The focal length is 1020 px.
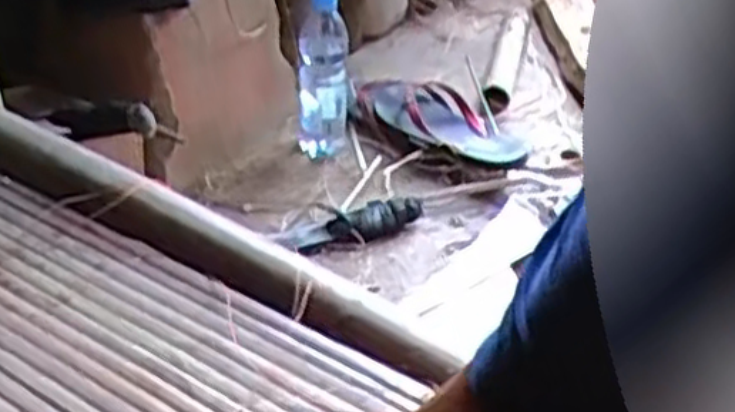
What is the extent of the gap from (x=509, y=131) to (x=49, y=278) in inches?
38.06

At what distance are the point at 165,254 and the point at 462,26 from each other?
1263mm

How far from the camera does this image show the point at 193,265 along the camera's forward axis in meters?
0.721

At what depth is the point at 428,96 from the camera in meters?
1.573

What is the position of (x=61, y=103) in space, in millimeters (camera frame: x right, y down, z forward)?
(-337, -113, 1130)

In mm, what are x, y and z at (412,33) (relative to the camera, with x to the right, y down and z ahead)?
(83, -317, 1893)

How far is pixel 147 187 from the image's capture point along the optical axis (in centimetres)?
78.6

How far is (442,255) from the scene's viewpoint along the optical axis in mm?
1304

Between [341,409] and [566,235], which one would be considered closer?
[566,235]

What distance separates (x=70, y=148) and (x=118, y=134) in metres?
0.302

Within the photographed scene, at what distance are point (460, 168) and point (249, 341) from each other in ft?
2.682

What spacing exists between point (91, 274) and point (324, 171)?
2.475 feet

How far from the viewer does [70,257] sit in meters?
0.735

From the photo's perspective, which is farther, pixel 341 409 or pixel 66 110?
pixel 66 110

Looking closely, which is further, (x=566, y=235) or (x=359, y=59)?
(x=359, y=59)

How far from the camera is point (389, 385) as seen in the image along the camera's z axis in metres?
0.631

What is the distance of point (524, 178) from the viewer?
1414mm

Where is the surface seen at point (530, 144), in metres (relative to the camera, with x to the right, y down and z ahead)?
(0.241, -0.090, 1.518)

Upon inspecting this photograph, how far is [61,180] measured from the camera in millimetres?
788

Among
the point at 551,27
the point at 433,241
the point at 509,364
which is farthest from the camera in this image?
the point at 551,27

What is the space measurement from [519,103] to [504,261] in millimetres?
425

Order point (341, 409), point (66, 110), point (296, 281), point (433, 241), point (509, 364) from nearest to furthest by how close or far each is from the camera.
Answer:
point (509, 364) < point (341, 409) < point (296, 281) < point (66, 110) < point (433, 241)

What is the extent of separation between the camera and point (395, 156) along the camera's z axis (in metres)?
1.435
